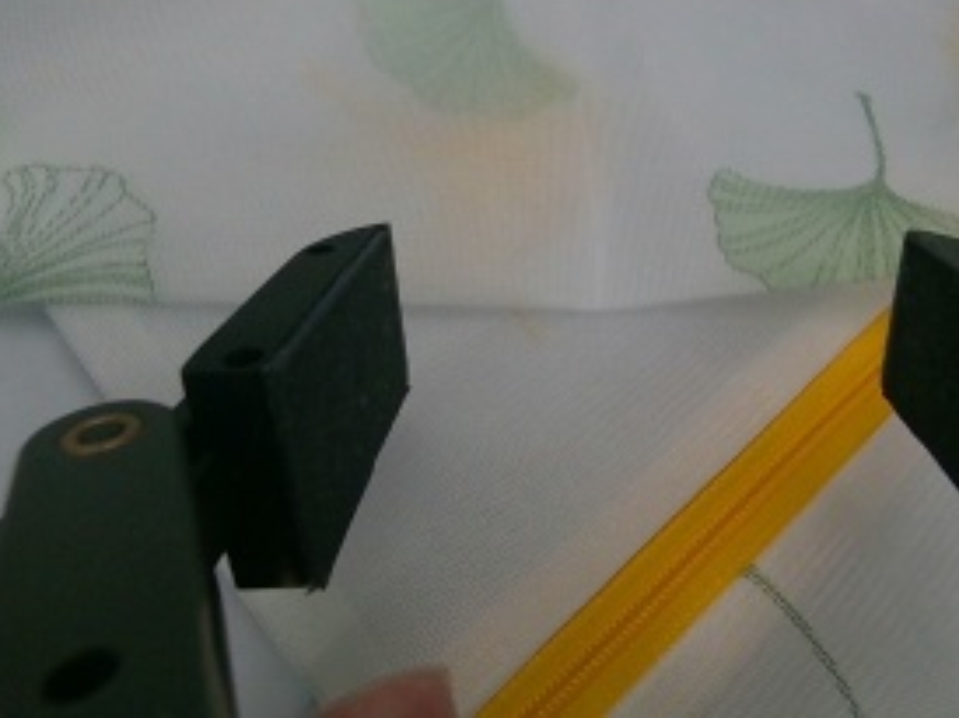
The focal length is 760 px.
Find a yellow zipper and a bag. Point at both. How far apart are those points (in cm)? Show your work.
Yellow zipper: pixel (729, 509), depth ≈ 12.3 cm
Bag: pixel (589, 89), depth ≈ 15.9 cm
Difference across the image ≈ 8.1 cm
Depth difference = 15.9 - 12.3 = 3.6 cm
Distance = √(difference across the image² + depth difference²) = √(8.1² + 3.6²) = 8.9 cm
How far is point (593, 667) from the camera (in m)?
0.110
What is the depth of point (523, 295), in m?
0.136
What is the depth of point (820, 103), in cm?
16.5
